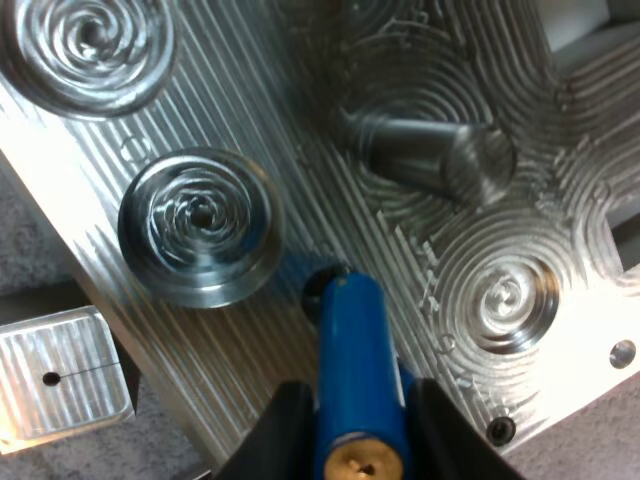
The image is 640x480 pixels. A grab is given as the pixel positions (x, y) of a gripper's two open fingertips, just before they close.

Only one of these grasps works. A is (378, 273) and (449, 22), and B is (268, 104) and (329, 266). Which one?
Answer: A

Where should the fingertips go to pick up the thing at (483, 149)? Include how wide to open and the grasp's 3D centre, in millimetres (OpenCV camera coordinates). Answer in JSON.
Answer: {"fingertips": [[397, 231], [440, 73]], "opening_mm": 38, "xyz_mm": [22, -23, 147]}

